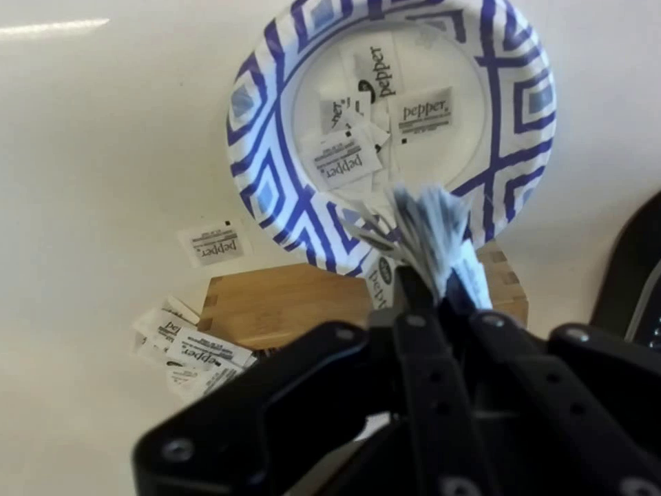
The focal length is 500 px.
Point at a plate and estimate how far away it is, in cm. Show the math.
Position in the image: (463, 45)
Edge pixels: (227, 137), (552, 137)
Size in the image = 552 − 227 = 325 px
Real size ≈ 14.8 cm
Distance from the camera = focal length × real size / size in the image = 500 × 14.8 / 325 = 22.8 cm
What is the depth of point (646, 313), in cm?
29.5
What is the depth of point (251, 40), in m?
0.23
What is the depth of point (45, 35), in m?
0.23
